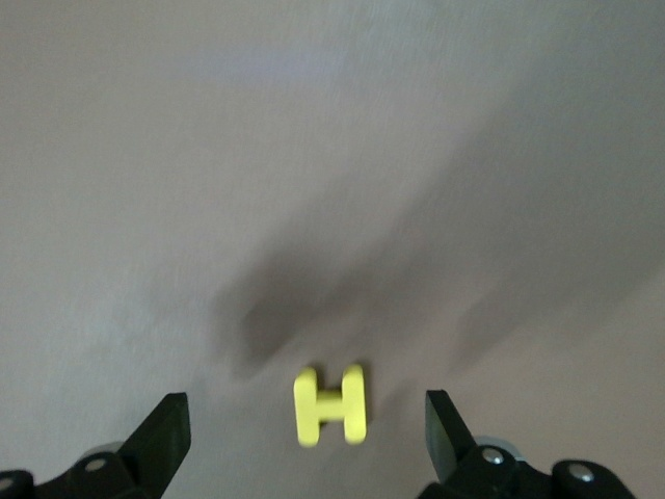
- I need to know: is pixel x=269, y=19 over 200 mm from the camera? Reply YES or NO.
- NO.
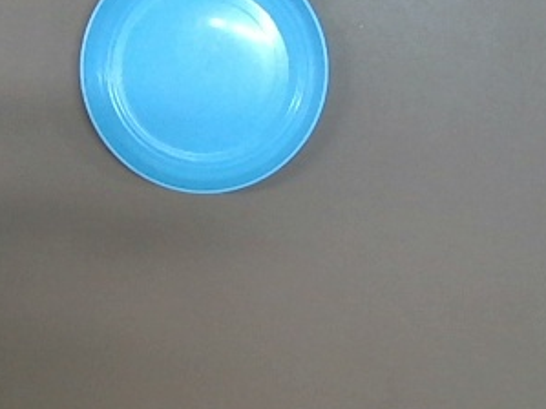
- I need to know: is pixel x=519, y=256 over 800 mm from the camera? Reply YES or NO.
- NO.
